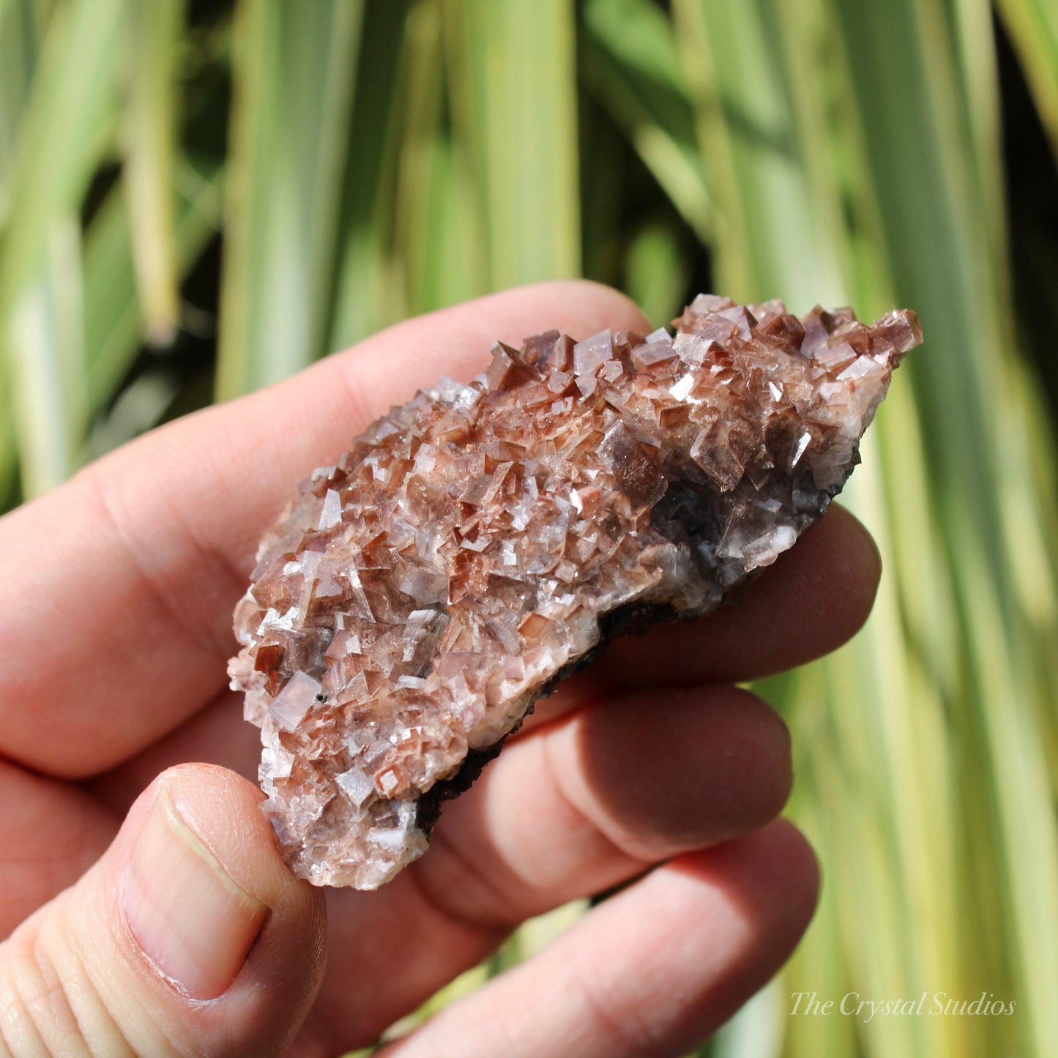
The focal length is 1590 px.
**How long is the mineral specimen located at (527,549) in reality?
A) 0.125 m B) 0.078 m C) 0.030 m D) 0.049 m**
B)

